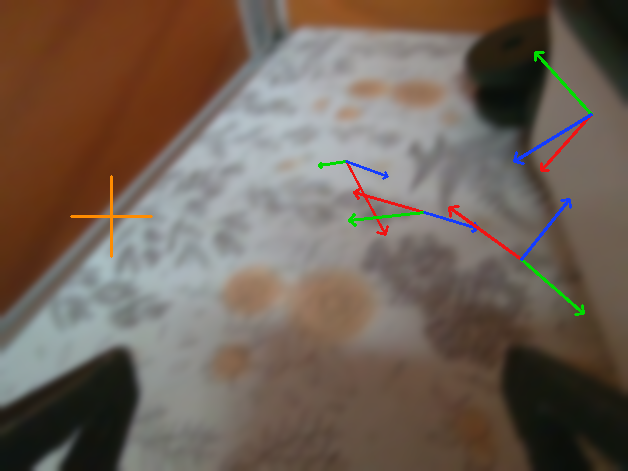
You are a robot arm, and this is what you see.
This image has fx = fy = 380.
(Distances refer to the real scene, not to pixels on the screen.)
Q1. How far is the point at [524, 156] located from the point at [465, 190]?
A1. around 50mm

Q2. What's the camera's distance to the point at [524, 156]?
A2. around 237mm

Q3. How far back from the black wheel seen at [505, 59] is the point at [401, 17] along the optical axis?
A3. around 167mm

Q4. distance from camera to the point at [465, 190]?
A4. around 224mm

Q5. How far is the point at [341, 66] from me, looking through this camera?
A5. around 341mm

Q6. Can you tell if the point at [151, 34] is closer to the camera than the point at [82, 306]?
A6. no

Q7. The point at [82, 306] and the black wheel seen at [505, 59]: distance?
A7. around 286mm

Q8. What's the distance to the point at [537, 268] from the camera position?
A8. around 185mm

